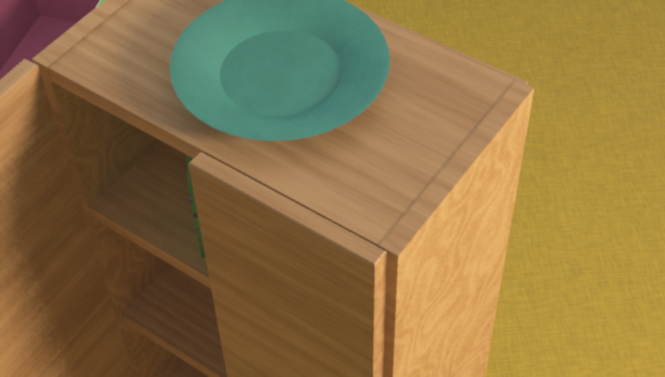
<question>Not the pixel distance, the real one: how far is the plate at column 279, row 67 from the spot at pixel column 440, row 32? Measure in m. Digits only.</question>
<answer>1.090</answer>
<question>How far does the spot at pixel column 223, row 1 sit from the spot at pixel column 484, row 299? Measure in m. Digits only.</question>
<answer>0.349</answer>
<question>Does the camera see the spot at pixel column 32, row 47 from a shorter distance than the plate at column 279, row 67?</question>
<answer>No.</answer>
